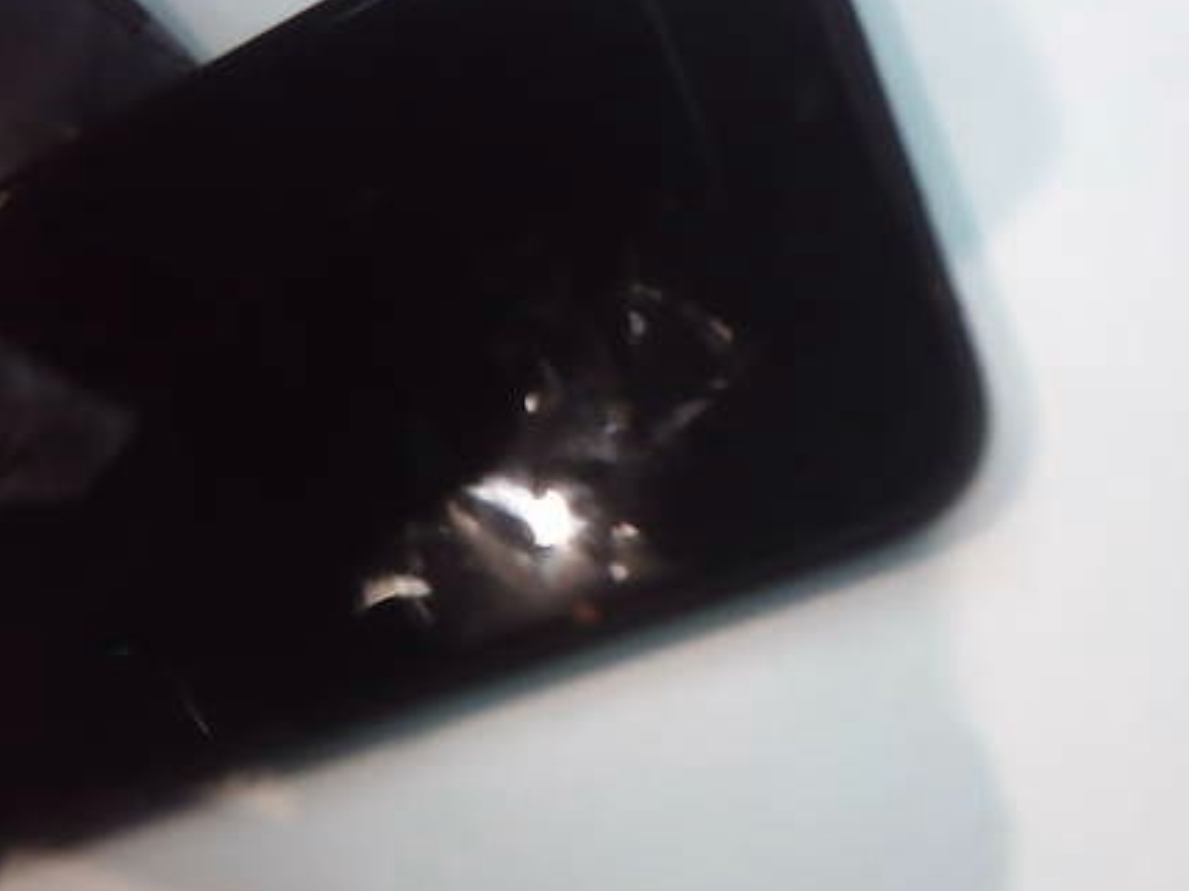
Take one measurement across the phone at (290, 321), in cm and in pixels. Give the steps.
True size ≈ 7.8 cm
Edges: (199, 72), (428, 698)
Size in the image = √((428 − 199)² + (698 − 72)²) = 667 px
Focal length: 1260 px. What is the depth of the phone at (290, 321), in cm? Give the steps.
Distance from the camera = focal length × true size ÷ size in the image = 1260 × 7.8 ÷ 667 = 14.7 cm
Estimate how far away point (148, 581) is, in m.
0.150
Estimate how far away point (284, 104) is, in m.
0.145
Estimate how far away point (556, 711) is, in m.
0.142
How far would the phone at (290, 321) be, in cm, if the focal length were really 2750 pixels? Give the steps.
Distance from the camera = focal length × true size ÷ size in the image = 2750 × 7.8 ÷ 667 = 32.2 cm
